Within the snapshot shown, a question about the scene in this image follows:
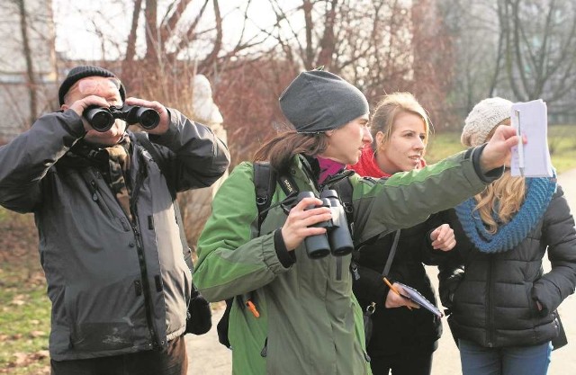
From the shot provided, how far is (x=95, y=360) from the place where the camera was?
262 cm

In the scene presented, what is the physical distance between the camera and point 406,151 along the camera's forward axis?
3.33 metres

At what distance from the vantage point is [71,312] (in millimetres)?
2553

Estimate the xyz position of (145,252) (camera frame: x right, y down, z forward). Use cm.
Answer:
(-63, 29, 267)

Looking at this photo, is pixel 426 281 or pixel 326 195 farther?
pixel 426 281

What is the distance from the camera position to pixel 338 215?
2039 mm

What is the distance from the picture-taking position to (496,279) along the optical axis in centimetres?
305

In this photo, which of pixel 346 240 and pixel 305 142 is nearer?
pixel 346 240

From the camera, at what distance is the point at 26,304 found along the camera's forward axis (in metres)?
6.86

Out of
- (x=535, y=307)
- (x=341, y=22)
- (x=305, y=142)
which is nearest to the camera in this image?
(x=305, y=142)

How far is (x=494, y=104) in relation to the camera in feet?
10.3

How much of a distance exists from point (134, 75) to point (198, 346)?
5.02 meters

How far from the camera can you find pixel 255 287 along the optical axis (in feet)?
6.92

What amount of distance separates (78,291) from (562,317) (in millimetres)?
4657

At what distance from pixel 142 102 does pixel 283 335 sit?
3.90ft

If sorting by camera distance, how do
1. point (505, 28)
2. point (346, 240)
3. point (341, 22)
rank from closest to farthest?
point (346, 240)
point (341, 22)
point (505, 28)

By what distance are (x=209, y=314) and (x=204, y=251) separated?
3.23ft

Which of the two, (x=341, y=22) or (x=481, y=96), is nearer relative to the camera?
(x=341, y=22)

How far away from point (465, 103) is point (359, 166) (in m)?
37.3

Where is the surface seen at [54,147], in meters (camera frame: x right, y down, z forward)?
(-0.95, -0.16, 2.45)

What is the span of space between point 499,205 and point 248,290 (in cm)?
158

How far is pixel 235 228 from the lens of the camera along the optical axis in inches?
87.4

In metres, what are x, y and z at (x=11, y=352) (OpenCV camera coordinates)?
(-2.37, 1.41, 5.19)
